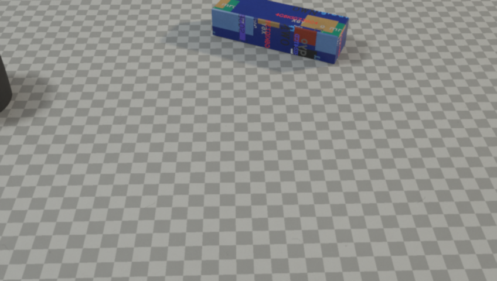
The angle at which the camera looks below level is 43 deg.
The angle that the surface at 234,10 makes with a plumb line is 88 deg.
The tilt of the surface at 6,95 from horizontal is 86 deg.
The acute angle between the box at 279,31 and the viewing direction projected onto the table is 67 deg.
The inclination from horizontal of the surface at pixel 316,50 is 90 deg.
